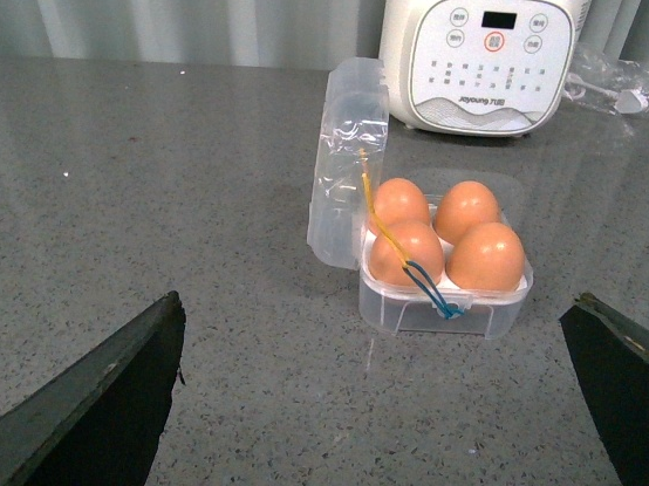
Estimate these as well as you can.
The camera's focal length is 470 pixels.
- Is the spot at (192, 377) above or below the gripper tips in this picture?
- In the picture, the spot at (192, 377) is below the gripper tips.
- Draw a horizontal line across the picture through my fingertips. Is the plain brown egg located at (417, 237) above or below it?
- The plain brown egg located at (417, 237) appears above the fingertips in the picture.
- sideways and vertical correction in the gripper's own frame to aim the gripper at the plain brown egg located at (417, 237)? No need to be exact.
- Move 4 cm right and 8 cm down.
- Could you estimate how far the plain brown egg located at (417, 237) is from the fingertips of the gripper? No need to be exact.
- My estimate: 17 cm.
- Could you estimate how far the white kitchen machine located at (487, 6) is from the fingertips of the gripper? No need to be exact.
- About 42 cm straight-line.
